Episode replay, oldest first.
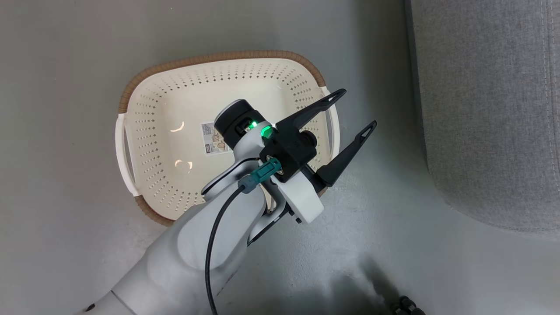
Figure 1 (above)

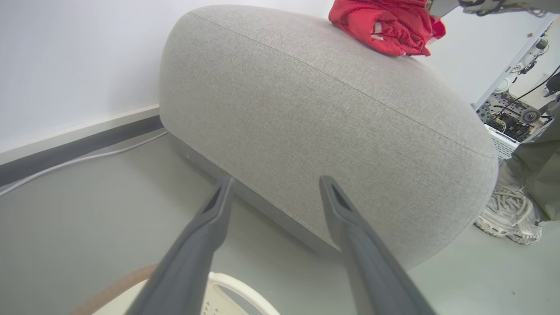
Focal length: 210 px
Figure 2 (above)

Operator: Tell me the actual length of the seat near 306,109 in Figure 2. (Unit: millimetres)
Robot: Roughly 531 millimetres.
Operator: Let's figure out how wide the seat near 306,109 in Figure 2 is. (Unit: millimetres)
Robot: Roughly 330 millimetres.
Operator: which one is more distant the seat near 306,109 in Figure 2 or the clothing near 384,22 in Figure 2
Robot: The clothing.
